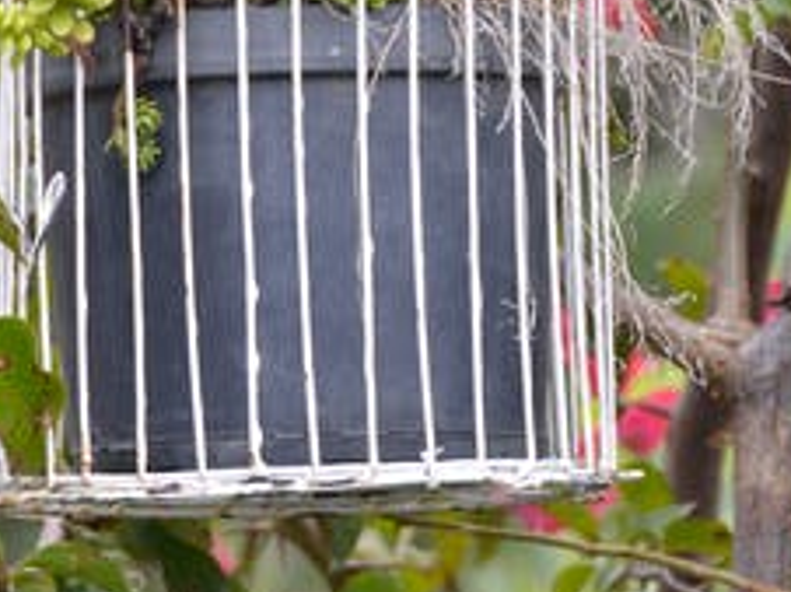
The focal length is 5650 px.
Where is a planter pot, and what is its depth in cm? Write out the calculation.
Location: (309, 264)
Edge pixels: (36, 180), (589, 355)
Apparent size = sqrt((589 - 36)^2 + (355 - 180)^2) = 580 px
True size ≈ 17.2 cm
Distance = focal length * true size / apparent size = 5650 * 17.2 / 580 = 167.6 cm
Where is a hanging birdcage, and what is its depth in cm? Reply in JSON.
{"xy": [299, 36], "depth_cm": 167.7}
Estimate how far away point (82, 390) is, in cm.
170.0
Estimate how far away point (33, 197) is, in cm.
173.5
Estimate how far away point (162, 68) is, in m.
1.687
